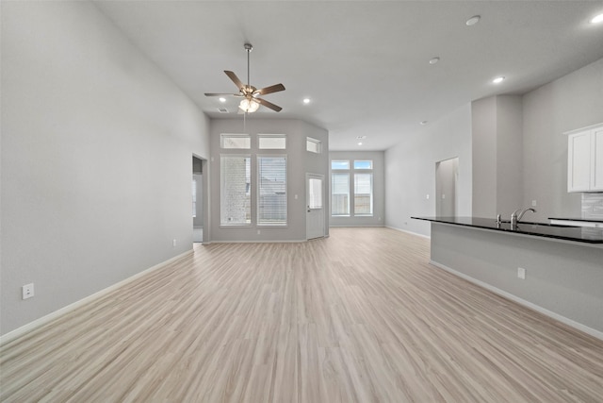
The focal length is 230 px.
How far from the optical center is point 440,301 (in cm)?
262

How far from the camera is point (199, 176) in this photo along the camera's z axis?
9867mm

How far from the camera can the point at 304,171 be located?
6.65m

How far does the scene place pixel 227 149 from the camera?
6.48 m

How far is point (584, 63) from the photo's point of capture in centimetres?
379

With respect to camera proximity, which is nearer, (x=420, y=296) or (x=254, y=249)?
(x=420, y=296)

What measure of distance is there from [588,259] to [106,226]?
502cm

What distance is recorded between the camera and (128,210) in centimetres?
328

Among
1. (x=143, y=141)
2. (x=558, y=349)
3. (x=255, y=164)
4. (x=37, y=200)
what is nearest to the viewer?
(x=558, y=349)

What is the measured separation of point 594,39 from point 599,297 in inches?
145

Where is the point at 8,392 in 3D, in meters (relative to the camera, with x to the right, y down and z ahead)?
(-1.75, 1.14, 1.38)

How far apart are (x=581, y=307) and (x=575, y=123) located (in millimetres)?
3813

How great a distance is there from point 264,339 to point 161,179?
343 centimetres

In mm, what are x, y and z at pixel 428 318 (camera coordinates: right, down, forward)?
(1228, 1132, 2234)

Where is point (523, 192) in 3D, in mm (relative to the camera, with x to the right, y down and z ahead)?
(4782, -203, 4969)

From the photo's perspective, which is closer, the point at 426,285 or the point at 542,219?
the point at 426,285

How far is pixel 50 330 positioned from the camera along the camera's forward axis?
80.1 inches

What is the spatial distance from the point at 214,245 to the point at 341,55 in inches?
200

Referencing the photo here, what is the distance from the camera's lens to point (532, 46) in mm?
3396

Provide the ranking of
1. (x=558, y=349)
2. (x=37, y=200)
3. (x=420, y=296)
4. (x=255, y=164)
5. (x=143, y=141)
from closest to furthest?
1. (x=558, y=349)
2. (x=37, y=200)
3. (x=420, y=296)
4. (x=143, y=141)
5. (x=255, y=164)

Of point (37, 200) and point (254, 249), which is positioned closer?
point (37, 200)

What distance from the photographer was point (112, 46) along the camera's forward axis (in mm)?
3020

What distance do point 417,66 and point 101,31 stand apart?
459 cm
